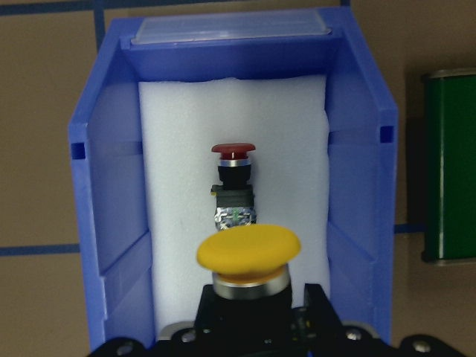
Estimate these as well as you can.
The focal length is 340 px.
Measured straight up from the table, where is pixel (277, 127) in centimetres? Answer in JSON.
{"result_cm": 2.3}
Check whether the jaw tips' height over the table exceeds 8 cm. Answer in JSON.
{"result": true}
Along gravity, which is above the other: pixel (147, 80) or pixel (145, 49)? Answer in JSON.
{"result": "pixel (145, 49)"}
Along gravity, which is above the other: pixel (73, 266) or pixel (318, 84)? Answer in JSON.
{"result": "pixel (318, 84)"}
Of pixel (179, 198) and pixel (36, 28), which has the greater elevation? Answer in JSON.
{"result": "pixel (179, 198)"}
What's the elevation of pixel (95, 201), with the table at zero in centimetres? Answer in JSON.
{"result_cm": 12.4}
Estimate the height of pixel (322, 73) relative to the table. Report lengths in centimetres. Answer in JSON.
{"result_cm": 2.7}
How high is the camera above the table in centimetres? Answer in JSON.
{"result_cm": 35.1}
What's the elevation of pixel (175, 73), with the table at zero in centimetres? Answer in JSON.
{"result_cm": 3.2}
